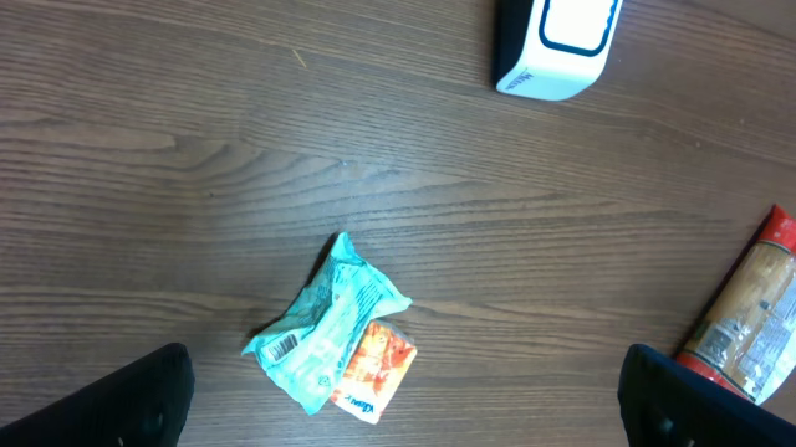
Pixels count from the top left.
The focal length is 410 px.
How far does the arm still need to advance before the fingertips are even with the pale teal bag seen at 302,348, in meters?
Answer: 0.173 m
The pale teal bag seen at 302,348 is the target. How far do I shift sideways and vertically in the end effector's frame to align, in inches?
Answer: 3.0 in to the left and 6.2 in down
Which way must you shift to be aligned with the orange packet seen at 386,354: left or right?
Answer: left
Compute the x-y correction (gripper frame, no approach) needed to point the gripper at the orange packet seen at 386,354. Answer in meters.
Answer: 0.011 m to the left and 0.177 m down
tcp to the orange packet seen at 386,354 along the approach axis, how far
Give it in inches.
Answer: 7.4 in
